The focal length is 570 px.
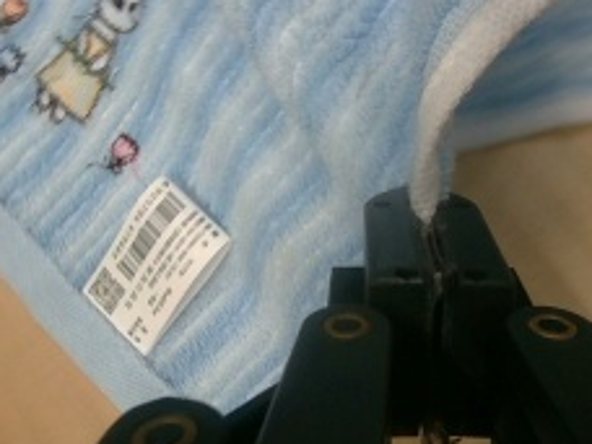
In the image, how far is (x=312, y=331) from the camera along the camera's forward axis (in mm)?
73

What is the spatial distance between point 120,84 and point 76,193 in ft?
0.117

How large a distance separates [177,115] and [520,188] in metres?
0.103

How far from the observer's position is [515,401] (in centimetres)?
7.1

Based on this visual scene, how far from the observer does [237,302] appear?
15.9 centimetres

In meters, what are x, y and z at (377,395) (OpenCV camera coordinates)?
(0.009, 0.019, 0.061)

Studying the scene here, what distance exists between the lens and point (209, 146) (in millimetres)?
170

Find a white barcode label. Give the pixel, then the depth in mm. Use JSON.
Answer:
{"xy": [162, 260], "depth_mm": 165}

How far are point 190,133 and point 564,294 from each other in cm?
11.6

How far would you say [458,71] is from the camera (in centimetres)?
9.7

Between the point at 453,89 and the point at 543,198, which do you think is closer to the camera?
the point at 453,89

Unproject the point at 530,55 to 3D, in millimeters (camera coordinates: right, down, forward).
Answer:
(68, -48, 155)

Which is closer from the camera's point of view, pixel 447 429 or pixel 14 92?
pixel 447 429

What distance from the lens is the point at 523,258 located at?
0.487ft

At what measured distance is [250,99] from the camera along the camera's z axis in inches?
6.65

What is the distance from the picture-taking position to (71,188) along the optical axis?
0.569 feet

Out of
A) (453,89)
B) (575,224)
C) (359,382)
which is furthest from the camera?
(575,224)
